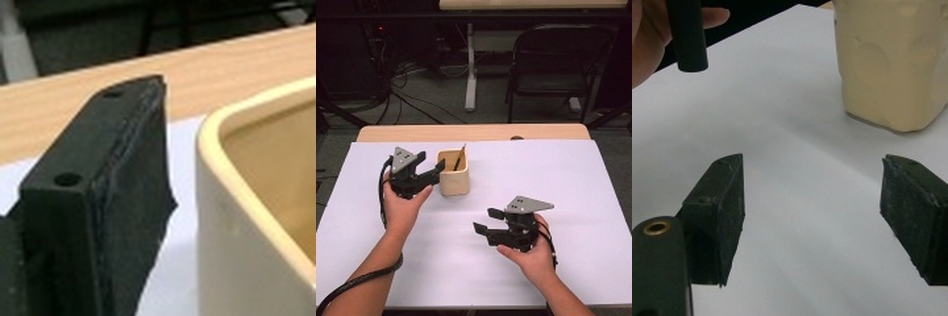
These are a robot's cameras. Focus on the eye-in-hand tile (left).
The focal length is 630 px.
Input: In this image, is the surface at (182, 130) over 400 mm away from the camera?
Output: No
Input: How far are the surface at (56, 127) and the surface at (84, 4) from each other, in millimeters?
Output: About 1541 mm
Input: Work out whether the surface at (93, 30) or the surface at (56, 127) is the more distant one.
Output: The surface at (93, 30)
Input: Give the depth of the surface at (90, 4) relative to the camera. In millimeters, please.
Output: About 1853 mm
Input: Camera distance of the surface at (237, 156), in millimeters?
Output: About 171 mm
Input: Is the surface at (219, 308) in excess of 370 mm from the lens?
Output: No
